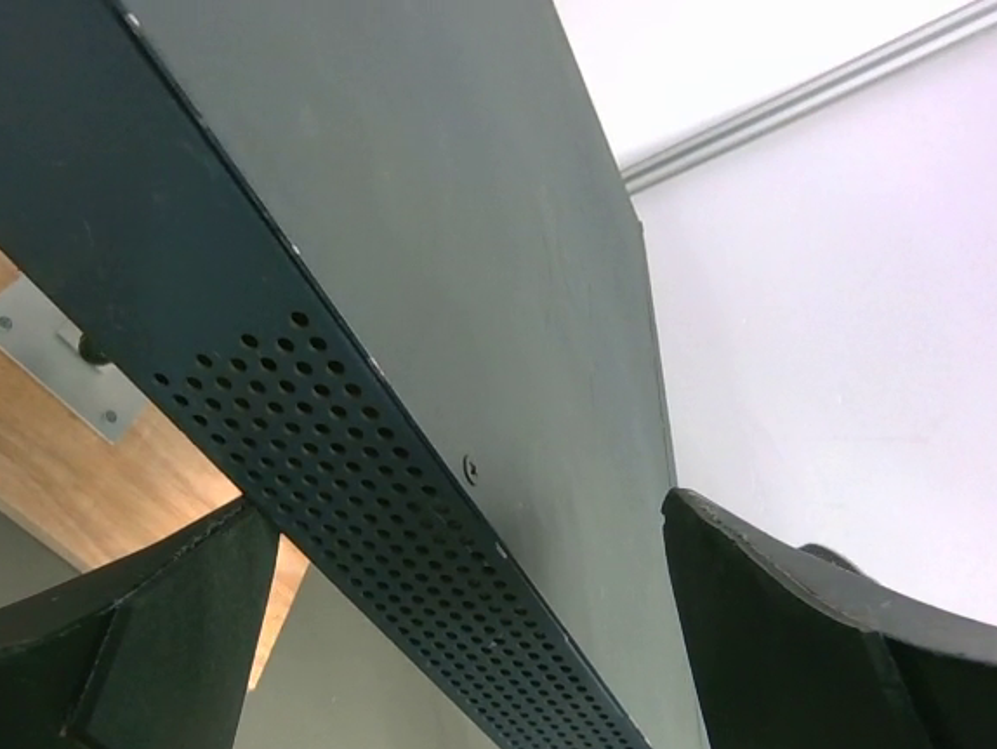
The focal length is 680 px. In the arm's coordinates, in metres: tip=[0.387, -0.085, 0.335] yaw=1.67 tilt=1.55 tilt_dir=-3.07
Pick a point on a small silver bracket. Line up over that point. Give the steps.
Small silver bracket: pixel (23, 322)
Where the gripper would land: (469, 505)
Offset right in the picture ≈ -0.038 m
Offset up in the picture ≈ 0.196 m
Picture right, in the arm's axes = (cos(yaw), sin(yaw)) = (cos(1.67), sin(1.67)) = (-0.099, 0.995)
Picture up, in the arm's axes = (-sin(yaw), cos(yaw)) = (-0.995, -0.099)
Move = offset right × picture right + offset up × picture up = -0.038 × (-0.099, 0.995) + 0.196 × (-0.995, -0.099) = (-0.191, -0.057) m
Target = tip + move = (0.387, -0.085) + (-0.191, -0.057) = (0.196, -0.142) m
Length of the move = √((-0.191)² + (-0.057)²) = 0.199 m
Lined up to begin with (within 0.02 m)? 0.199 ≥ 0.02, so no
